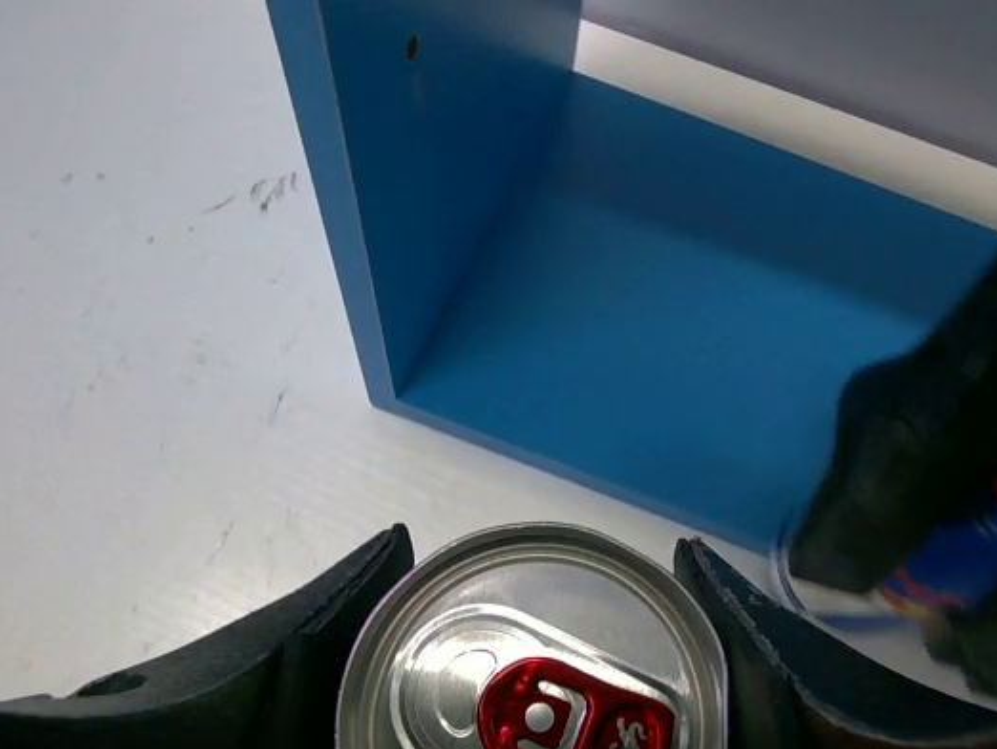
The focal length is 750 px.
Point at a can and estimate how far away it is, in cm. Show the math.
Location: (533, 702)
Edge pixels: (337, 720), (724, 720)
Size in the image = 724 − 337 = 387 px
True size ≈ 4.7 cm
Depth = focal length × true size / size in the image = 750 × 4.7 / 387 = 9.1 cm
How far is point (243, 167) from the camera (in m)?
0.328
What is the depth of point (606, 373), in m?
0.300
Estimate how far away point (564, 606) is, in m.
0.096
